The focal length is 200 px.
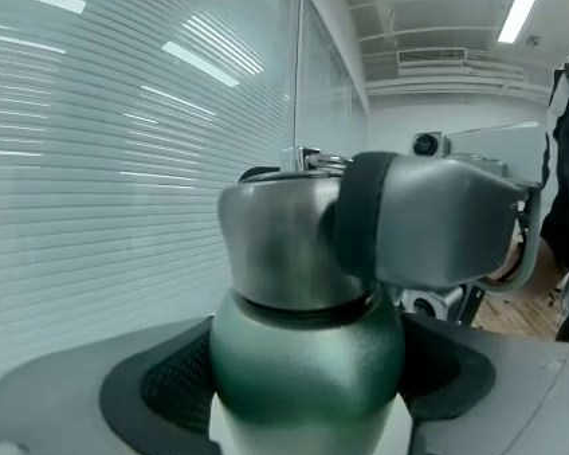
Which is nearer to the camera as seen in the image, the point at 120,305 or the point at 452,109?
the point at 120,305

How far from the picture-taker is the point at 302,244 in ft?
0.208

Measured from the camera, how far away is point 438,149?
108 mm

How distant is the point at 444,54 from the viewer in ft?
5.225

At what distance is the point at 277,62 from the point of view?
727 mm

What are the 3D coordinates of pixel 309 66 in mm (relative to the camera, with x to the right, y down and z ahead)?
(129, -929, 972)

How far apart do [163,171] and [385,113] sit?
11.255 feet

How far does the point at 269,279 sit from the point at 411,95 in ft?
12.586

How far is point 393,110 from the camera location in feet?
8.791

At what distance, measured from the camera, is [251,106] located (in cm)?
64.8

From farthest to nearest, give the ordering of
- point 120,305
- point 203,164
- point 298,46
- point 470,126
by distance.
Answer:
point 470,126
point 298,46
point 203,164
point 120,305

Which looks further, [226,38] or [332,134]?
[332,134]

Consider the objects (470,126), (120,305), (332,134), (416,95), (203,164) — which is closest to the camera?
(120,305)

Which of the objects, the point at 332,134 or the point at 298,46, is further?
the point at 332,134

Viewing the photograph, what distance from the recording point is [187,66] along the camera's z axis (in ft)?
1.369

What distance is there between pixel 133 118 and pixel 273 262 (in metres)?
0.483

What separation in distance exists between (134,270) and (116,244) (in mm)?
70

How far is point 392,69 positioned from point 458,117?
4.145 ft

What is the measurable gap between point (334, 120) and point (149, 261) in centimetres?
150.5

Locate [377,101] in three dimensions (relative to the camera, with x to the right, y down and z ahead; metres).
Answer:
(1.502, -2.076, 2.782)

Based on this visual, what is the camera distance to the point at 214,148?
0.545 m

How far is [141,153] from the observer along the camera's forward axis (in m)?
0.377

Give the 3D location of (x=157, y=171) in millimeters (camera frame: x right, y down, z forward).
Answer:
(-289, -125, 415)
